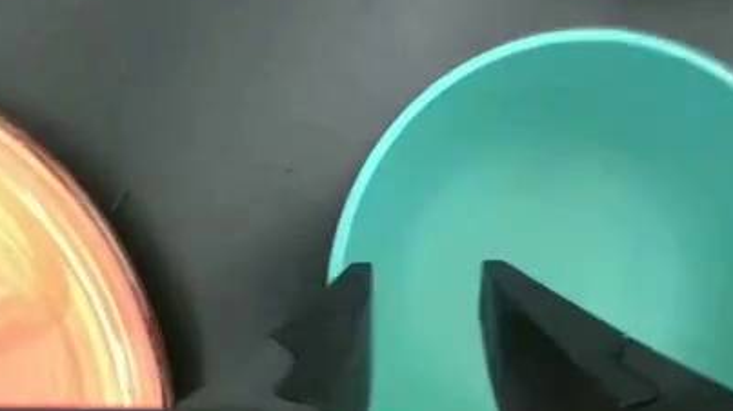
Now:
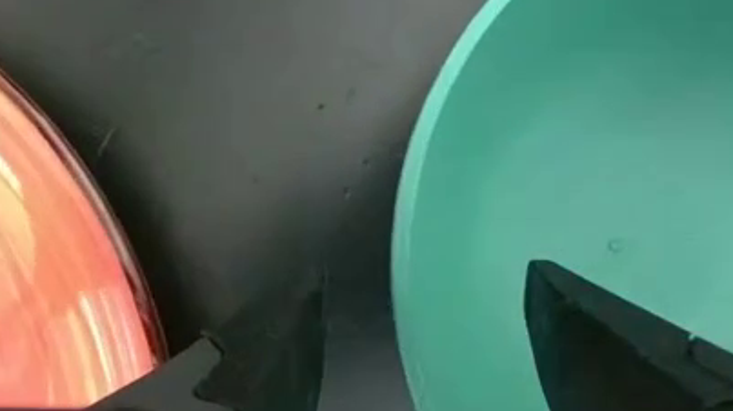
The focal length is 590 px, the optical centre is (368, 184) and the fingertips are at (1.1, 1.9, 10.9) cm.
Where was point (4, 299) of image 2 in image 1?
[35, 316]
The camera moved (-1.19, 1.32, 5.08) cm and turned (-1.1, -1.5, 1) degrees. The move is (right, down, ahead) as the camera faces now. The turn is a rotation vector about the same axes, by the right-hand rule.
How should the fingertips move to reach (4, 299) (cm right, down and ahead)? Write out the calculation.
In image 1: (35, 316)
Lens distortion: small
With the camera's turn undone = (35, 316) rotated by (1.1, 1.5, -1) degrees = (59, 308)
Parallax in x = 59 − 4 = 55 px
Pixels from centre = 59 − 368 = -309 px
Depth = (focal length × move right − pixels from centre × move ahead) ÷ parallax = (590 × (-1.19) − (-309) × 5.08) ÷ 55 = (-702.1 − (-1569.72)) ÷ 55 = 867.62 ÷ 55 = 15.8 cm
Right of the camera ≈ -9.9 cm
Down from the camera ≈ 3.1 cm
From the fingertips = (right, down, depth) − fingertips = (-9.9, 3.1, 15.8) − (1.1, 1.9, 10.9) = (-11.0, 1.2, 4.9) cm
Between the fingers? no
